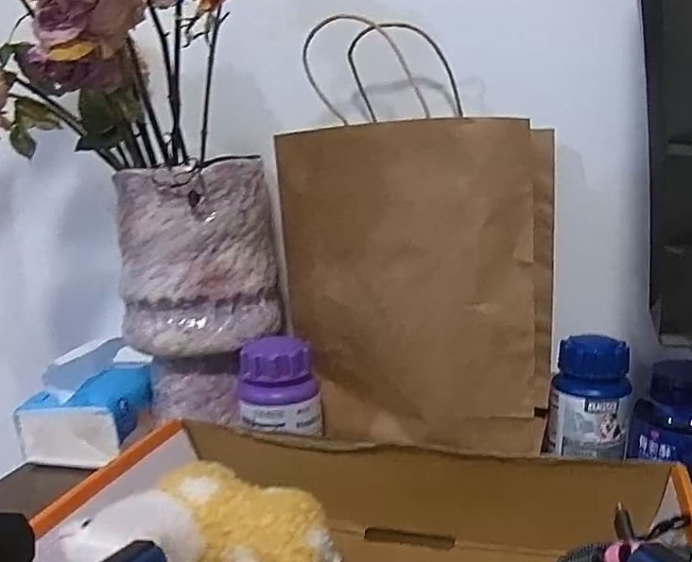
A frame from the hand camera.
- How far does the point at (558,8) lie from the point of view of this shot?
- ~19.6 in
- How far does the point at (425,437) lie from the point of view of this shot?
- ~19.9 in
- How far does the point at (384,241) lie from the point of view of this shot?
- ~20.0 in
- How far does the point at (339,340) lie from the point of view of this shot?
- ~21.3 in
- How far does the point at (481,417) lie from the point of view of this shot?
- ~19.4 in
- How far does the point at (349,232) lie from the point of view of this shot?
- ~20.6 in
